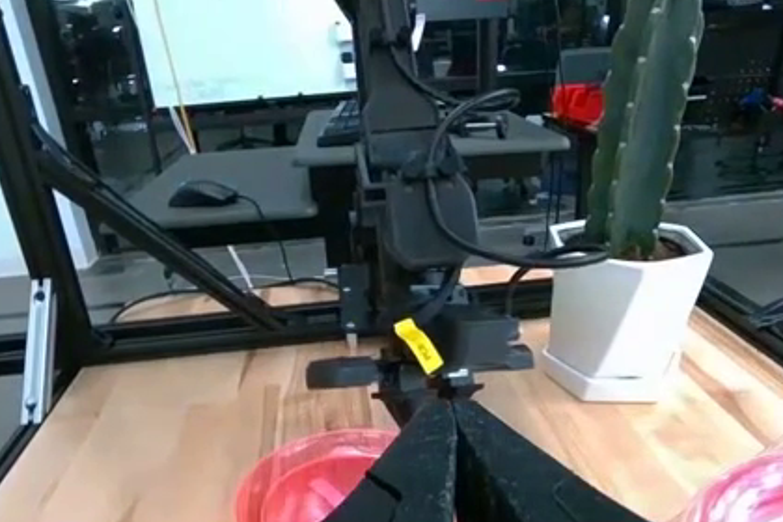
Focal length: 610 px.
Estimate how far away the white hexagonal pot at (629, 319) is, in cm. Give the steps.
Actual size ≈ 12.2 cm
Edge pixels: (552, 286), (684, 330)
Size in the image = √((684 − 552)² + (330 − 286)²) = 139 px
Depth = focal length × actual size ÷ size in the image = 610 × 12.2 ÷ 139 = 53.5 cm
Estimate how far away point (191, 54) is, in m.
3.075
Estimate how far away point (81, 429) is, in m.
0.577
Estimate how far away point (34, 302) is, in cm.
64.2
